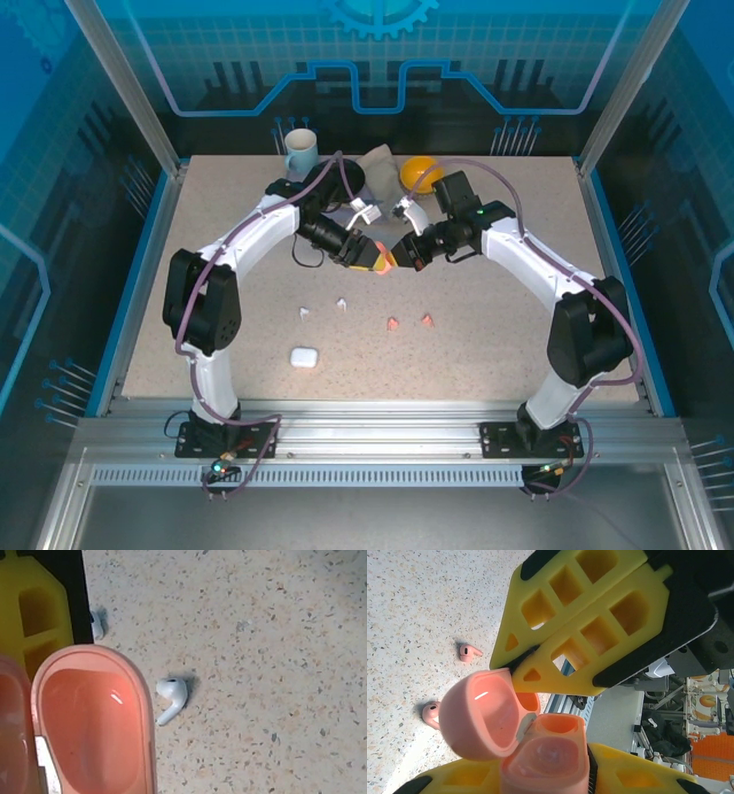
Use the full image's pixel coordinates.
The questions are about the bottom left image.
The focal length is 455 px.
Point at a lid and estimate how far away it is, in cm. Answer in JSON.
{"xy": [95, 733], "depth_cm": 8.6}
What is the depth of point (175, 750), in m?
0.28
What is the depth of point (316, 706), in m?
0.25
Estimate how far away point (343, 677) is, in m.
0.25
